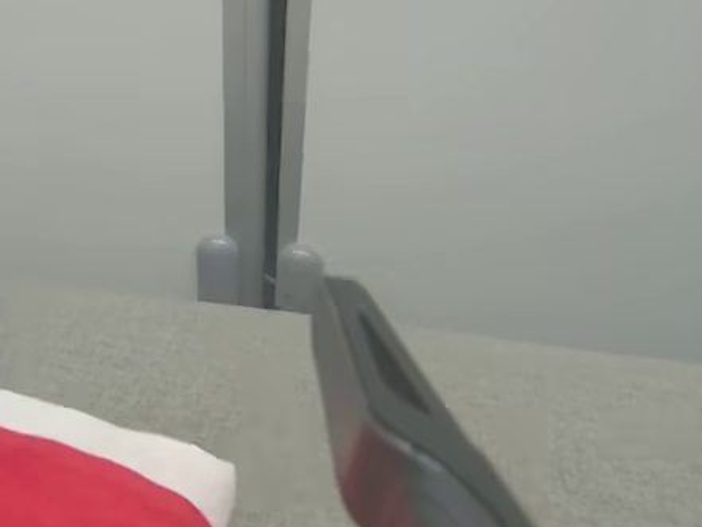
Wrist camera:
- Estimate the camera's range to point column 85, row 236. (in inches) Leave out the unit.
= 28.5
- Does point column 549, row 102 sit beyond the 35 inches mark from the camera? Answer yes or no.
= no
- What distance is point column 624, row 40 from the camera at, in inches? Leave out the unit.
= 23.8
